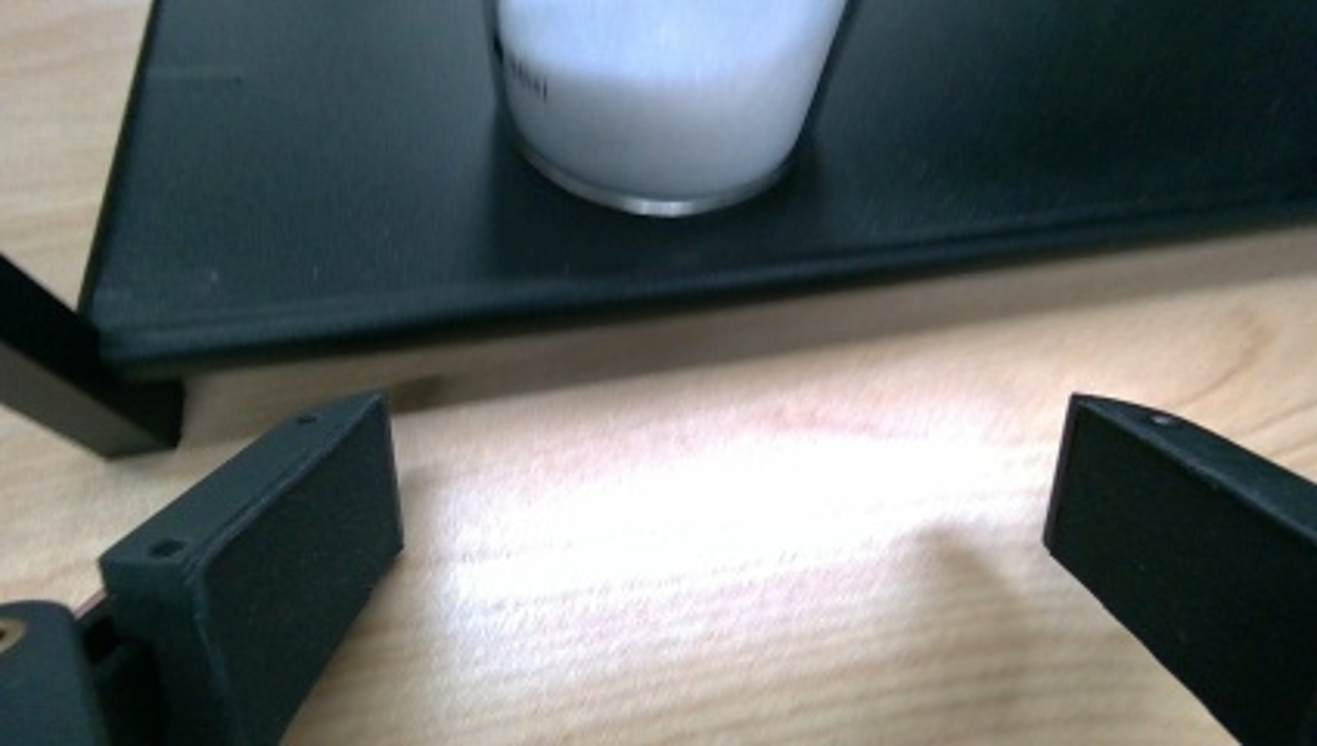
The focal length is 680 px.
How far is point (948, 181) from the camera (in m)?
0.125
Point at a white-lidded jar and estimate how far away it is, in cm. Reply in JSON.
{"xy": [656, 91], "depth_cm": 9.5}
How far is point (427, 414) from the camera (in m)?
0.107
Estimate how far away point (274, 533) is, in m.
0.062
